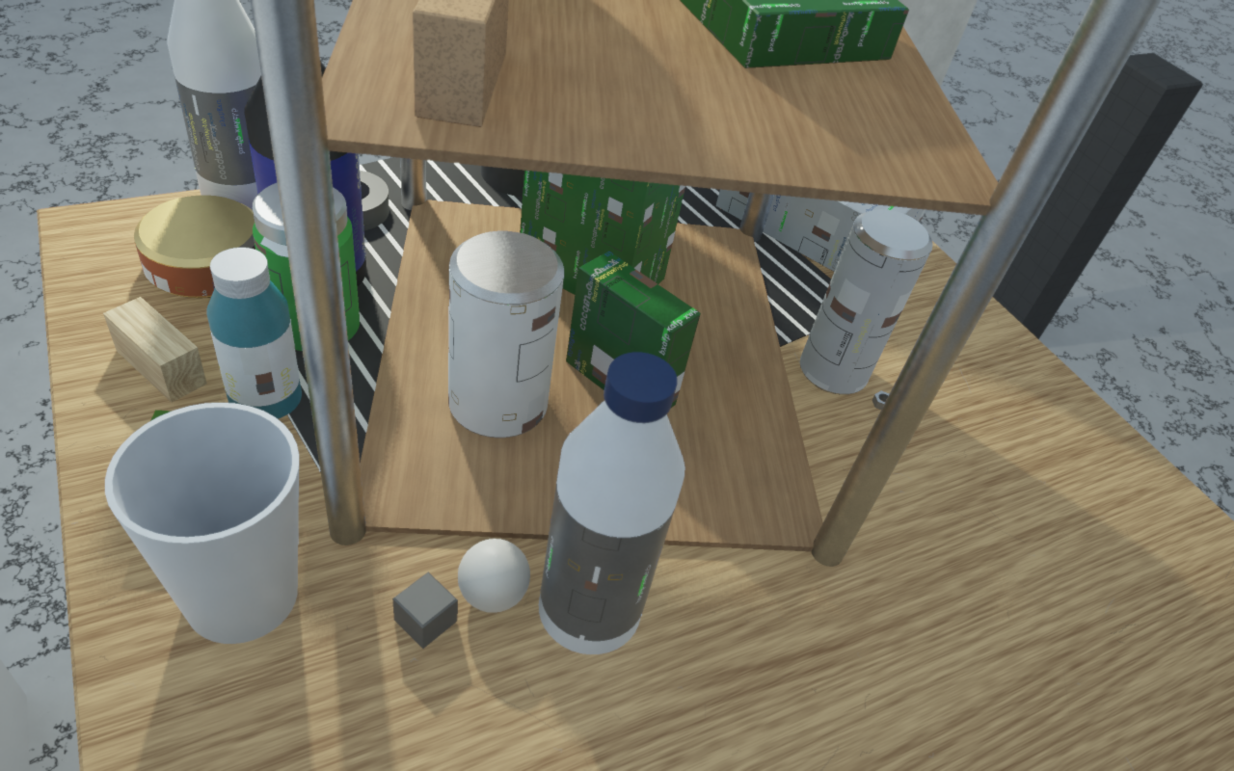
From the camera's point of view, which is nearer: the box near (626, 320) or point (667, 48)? point (667, 48)
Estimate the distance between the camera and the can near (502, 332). about 51.2 centimeters
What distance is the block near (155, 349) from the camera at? about 55.9 centimeters
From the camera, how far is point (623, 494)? about 39.6 centimeters
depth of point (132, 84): about 209.0 centimeters
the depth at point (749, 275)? about 74.4 centimeters
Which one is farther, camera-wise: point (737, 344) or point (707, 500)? point (737, 344)
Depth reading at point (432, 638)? about 48.1 centimeters
